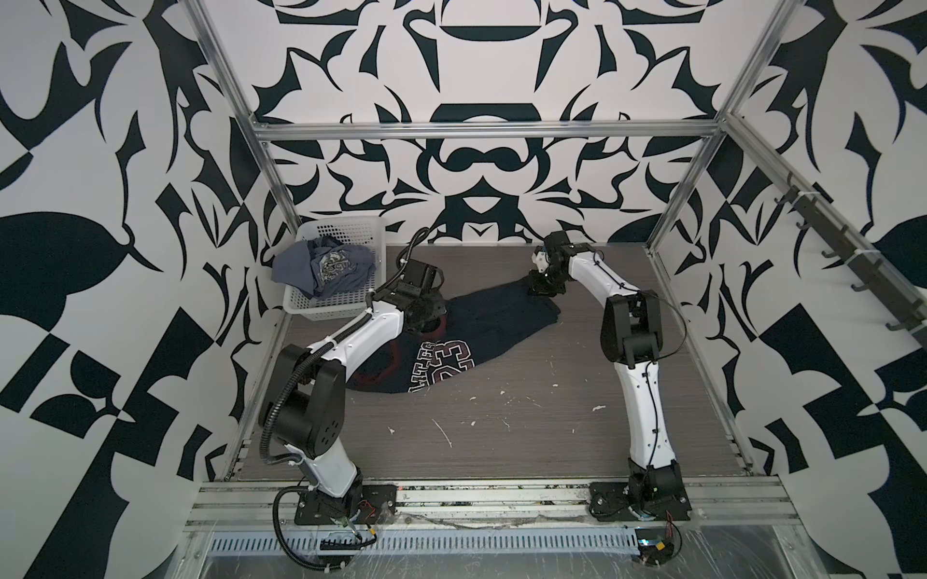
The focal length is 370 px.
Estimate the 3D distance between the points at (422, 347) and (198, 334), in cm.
49.3
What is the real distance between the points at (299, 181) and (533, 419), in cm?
93.5
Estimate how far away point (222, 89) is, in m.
0.857
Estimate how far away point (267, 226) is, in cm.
105.9
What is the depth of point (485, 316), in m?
1.050
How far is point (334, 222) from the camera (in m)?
1.183
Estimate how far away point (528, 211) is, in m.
1.180
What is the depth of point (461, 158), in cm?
103.5
